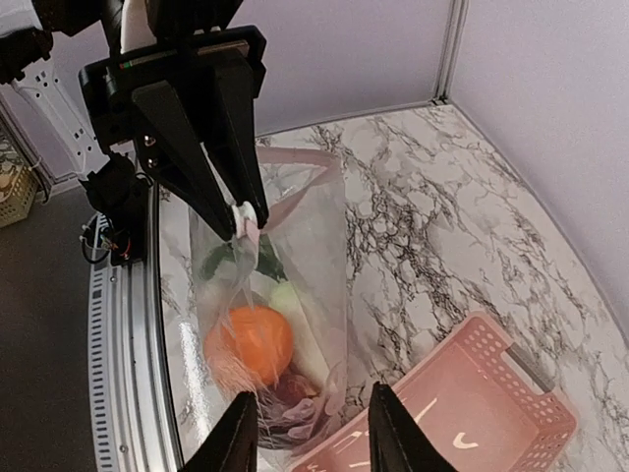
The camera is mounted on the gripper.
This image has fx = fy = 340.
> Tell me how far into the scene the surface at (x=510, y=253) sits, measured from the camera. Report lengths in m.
~0.499 m
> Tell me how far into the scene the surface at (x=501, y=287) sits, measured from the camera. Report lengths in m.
~0.464 m
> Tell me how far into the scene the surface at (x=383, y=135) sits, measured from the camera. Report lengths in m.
~0.683 m
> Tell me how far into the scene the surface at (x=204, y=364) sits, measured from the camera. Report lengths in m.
~0.422 m
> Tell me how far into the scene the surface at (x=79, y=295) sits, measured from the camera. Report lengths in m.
~0.488 m
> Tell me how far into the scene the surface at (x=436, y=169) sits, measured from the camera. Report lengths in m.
~0.616 m
